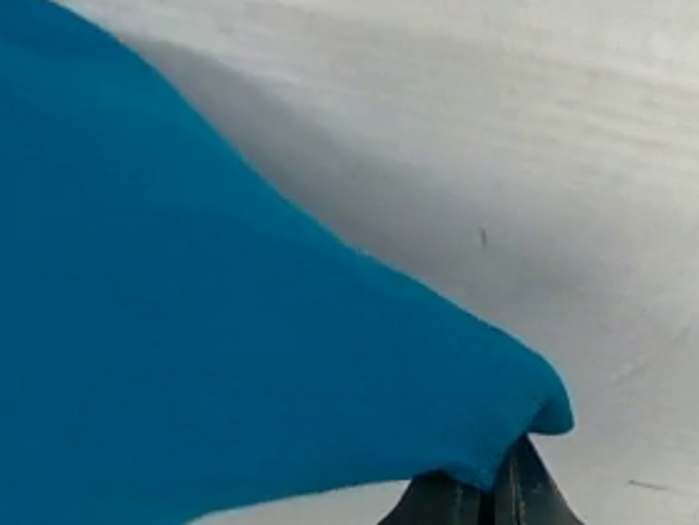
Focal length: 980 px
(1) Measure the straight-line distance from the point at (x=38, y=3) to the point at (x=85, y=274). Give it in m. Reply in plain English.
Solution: It's about 0.064 m.
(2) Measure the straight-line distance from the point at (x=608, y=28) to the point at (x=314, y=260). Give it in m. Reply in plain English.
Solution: It's about 0.103 m.
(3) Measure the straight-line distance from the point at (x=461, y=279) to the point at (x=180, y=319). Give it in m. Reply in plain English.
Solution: It's about 0.081 m.
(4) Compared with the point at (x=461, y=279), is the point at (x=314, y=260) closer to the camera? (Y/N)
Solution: Y
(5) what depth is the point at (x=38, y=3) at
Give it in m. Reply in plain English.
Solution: I'd say 0.235 m.
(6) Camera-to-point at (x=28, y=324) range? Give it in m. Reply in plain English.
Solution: About 0.221 m.
